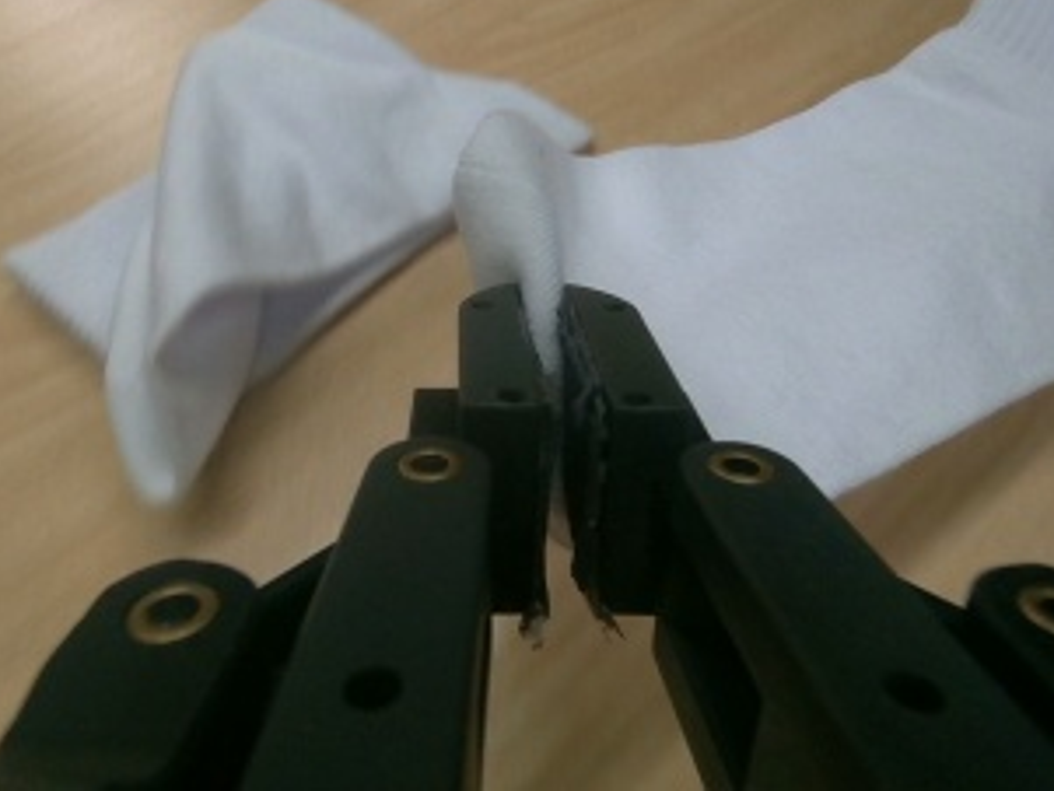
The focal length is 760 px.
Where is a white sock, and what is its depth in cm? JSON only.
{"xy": [215, 260], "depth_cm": 14.6}
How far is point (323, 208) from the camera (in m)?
0.18
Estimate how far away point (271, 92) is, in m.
0.19
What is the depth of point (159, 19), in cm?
23.9
